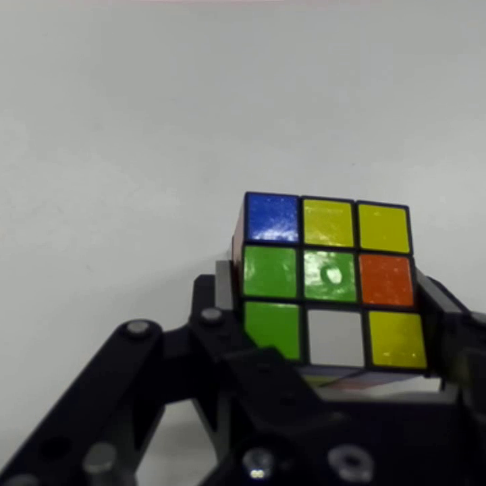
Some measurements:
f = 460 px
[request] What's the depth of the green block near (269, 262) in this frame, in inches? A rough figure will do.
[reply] 6 in
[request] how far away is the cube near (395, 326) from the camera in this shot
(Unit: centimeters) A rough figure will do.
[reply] 14 cm
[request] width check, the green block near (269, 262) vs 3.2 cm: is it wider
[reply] No
